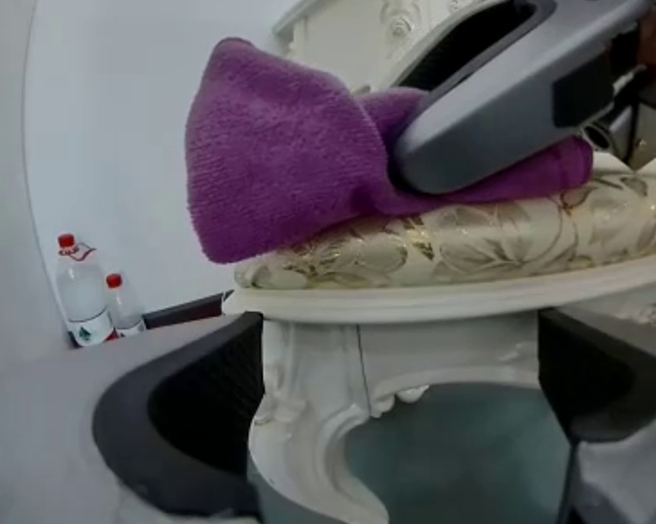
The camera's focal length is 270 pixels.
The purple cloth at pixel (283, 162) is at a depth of 8.3 cm.
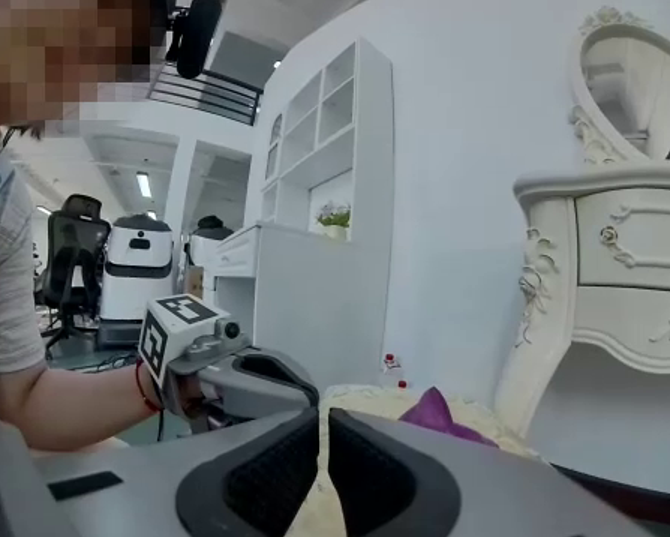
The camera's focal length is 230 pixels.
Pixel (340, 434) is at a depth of 8.5 cm.
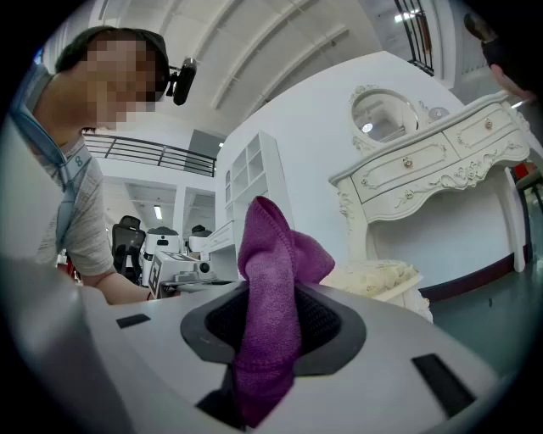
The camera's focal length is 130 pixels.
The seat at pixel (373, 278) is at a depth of 15.6 cm.
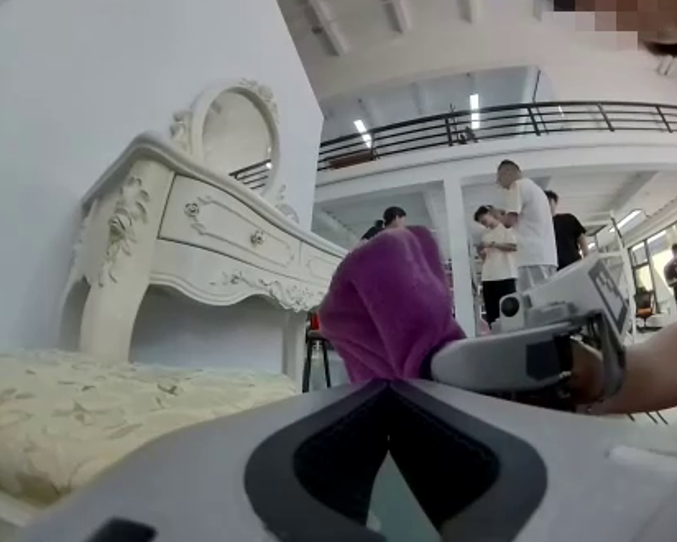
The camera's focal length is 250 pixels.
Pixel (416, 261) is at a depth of 10.9 cm.
